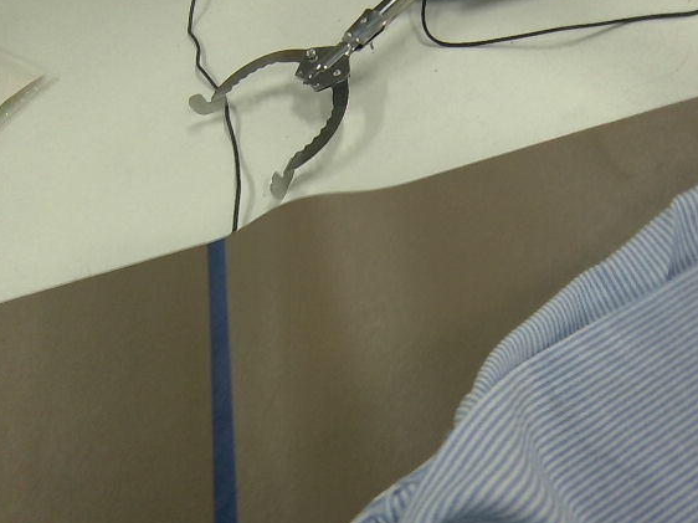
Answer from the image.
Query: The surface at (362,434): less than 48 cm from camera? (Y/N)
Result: Y
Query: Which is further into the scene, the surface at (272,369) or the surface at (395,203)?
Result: I'd go with the surface at (395,203).
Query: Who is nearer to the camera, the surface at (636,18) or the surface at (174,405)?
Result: The surface at (174,405) sits closer.
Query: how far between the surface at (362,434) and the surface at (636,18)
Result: Just about 43.2 cm.
